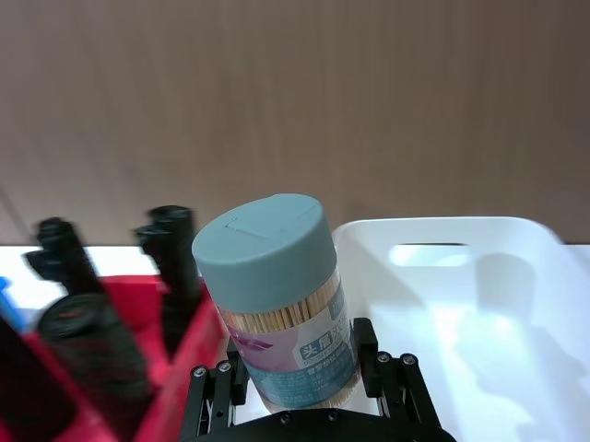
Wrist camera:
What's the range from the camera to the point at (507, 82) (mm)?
Depth: 388 mm.

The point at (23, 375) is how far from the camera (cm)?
29.7 cm from the camera.

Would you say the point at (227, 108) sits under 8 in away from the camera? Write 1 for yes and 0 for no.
0

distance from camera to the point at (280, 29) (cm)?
Roughly 40.1 cm from the viewpoint.

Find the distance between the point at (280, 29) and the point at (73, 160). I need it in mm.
My estimate is 371 mm.

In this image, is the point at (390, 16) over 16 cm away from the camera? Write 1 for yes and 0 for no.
1

